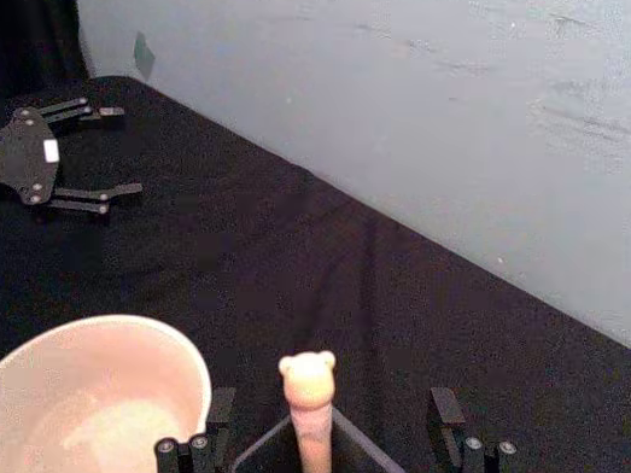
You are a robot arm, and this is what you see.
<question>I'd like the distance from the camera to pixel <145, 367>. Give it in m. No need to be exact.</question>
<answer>0.31 m</answer>
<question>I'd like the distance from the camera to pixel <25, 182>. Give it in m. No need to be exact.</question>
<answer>0.32 m</answer>
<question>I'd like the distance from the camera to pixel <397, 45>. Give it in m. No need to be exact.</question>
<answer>0.43 m</answer>
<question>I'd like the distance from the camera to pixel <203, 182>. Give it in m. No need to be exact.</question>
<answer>0.56 m</answer>
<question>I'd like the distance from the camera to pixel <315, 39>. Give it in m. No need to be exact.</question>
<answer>0.49 m</answer>
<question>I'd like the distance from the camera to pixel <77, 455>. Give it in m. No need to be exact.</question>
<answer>0.29 m</answer>
